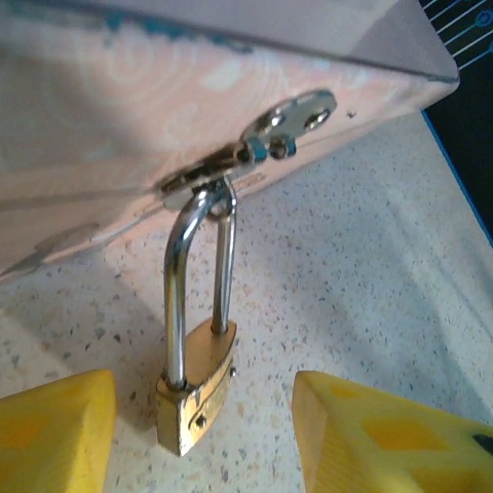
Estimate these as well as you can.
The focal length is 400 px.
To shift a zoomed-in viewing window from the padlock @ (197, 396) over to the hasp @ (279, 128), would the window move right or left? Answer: Right.
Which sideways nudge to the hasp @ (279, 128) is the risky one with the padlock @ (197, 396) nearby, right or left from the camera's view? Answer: Left.
